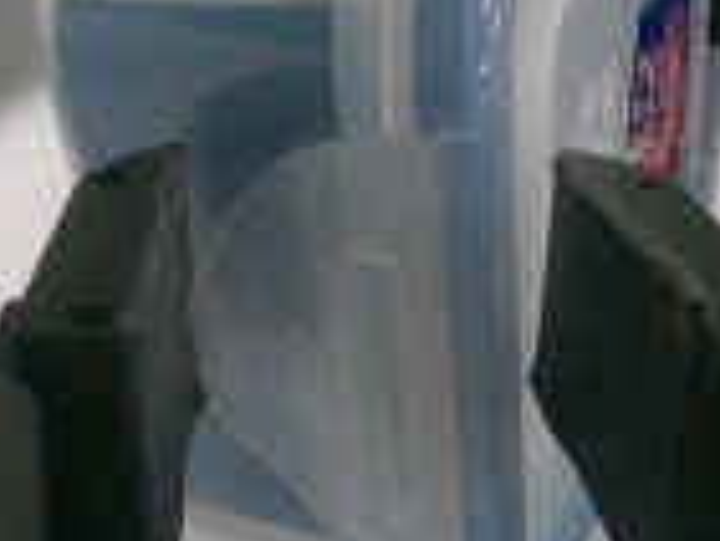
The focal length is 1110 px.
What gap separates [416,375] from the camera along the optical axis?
0.128m

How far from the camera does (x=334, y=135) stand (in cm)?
12.1

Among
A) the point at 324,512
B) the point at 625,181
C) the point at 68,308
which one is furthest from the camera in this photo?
the point at 324,512

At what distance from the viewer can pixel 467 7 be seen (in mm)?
106

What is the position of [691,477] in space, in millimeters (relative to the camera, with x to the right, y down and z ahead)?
(25, 15, 84)

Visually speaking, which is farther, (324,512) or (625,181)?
(324,512)

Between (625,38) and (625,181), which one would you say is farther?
(625,38)

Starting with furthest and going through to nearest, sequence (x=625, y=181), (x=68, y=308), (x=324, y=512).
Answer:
(x=324, y=512) → (x=625, y=181) → (x=68, y=308)

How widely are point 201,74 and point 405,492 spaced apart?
57 mm

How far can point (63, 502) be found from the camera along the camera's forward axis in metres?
0.082

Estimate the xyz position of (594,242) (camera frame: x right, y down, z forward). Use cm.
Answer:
(2.1, -0.3, 10.0)

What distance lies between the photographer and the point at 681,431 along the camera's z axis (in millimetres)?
83

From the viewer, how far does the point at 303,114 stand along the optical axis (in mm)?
123

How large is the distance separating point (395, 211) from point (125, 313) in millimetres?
43

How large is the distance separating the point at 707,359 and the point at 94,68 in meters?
0.091

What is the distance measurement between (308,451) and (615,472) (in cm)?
6.0

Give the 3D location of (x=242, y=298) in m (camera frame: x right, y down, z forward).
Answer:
(-0.015, 0.004, 0.143)

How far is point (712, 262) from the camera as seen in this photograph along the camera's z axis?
0.089m

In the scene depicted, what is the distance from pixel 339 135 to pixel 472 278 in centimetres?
2.1

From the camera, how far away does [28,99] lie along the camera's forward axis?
283mm

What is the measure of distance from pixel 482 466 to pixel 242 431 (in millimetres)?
40

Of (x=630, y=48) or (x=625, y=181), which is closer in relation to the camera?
(x=625, y=181)

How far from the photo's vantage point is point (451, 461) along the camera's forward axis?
0.430 feet
